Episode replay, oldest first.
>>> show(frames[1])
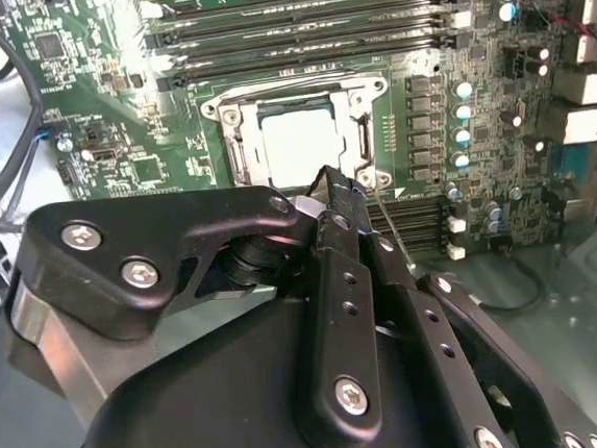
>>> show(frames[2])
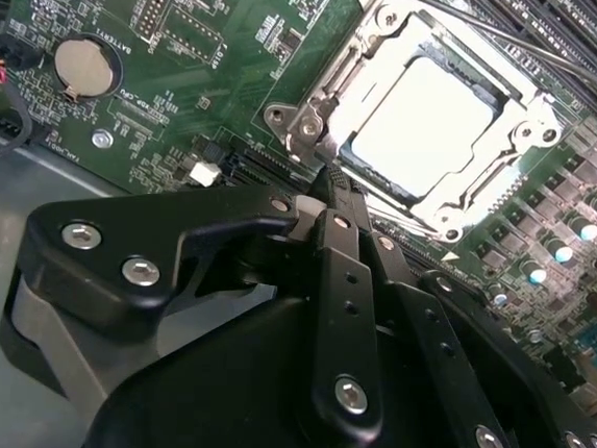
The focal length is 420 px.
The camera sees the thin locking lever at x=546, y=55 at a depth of 6 inches.
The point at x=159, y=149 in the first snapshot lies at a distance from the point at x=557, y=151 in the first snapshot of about 9 inches.
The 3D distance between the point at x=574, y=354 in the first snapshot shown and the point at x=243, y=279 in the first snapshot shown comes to 7 inches.
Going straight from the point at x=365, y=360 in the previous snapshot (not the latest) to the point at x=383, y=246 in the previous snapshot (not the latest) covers 2 inches.
